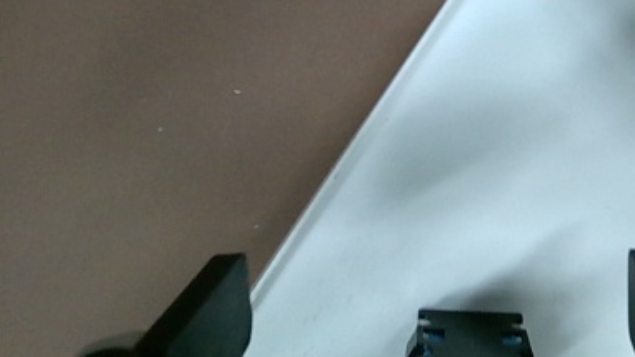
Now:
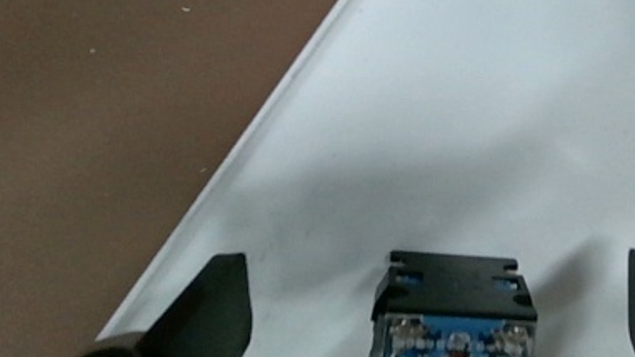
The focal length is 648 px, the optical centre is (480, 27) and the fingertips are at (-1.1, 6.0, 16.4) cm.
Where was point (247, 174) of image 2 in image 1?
[302, 250]
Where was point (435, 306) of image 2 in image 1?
out of view
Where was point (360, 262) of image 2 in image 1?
[394, 321]
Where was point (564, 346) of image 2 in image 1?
out of view
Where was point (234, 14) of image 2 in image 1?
[278, 94]
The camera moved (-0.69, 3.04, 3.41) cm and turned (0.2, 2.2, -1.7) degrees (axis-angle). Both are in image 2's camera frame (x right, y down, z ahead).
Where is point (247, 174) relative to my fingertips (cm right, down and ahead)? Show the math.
In image 1: (302, 250)
Lens distortion: small
Without the rotation = (302, 250) rotated by (-0.2, -2.2, 1.7) degrees = (268, 249)
Parallax in y = 249 - 174 = 75 px
Pixels from centre = 249 - 27 = 222 px
Depth = (focal length * move down - pixels from centre * move ahead) / parallax = (648 * 3.04 - 222 * 3.41) / 75 = (1969.92 - 757.02) / 75 = 1212.9 / 75 = 16.2 cm
Right of the camera = (x - centre x) * depth / focal length = (247 - 480) * 16.2 / 648 = -5.8 cm
Down from the camera = (y - centre y) * depth / focal length = (174 - 27) * 16.2 / 648 = 3.7 cm
From the fingertips = (right, down, depth) - fingertips = (-5.8, 3.7, 16.2) - (-1.1, 6.0, 16.4) = (-4.7, -2.3, -0.2) cm
Is that point where the fingertips would close? no
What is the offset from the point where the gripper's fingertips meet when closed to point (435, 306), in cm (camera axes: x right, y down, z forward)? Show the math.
In image 1: out of view, so can't triangulate
Depth ~ 14.1 cm
Right of the camera = (x - centre x) * depth / focal length = (435 - 480) * 14.1 / 648 = -1.0 cm
Down from the camera = (y - centre y) * depth / focal length = (306 - 27) * 14.1 / 648 = 6.1 cm
From the fingertips = (right, down, depth) - fingertips = (-1.0, 6.1, 14.1) - (-1.1, 6.0, 16.4) = (0.1, 0.1, -2.3) cm
Is that point where the fingertips would close? yes
